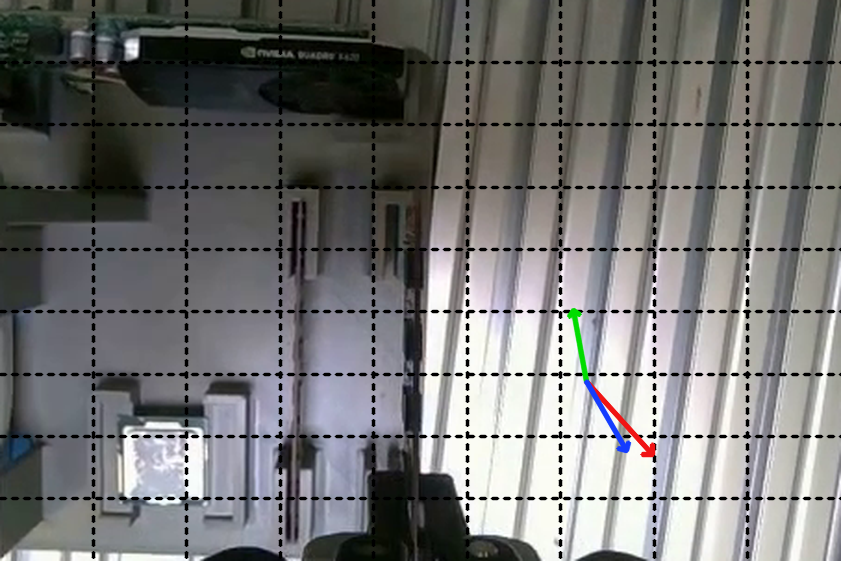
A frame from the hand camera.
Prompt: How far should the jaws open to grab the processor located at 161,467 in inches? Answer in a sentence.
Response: It measures about 1.4 inches.

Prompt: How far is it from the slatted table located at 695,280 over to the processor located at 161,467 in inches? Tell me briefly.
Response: Around 9.3 inches.

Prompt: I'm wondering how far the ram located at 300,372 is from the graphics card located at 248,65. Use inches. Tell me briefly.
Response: Roughly 5.3 inches in a straight line.

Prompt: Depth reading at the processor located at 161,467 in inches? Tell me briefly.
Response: Roughly 11.7 inches from the viewpoint.

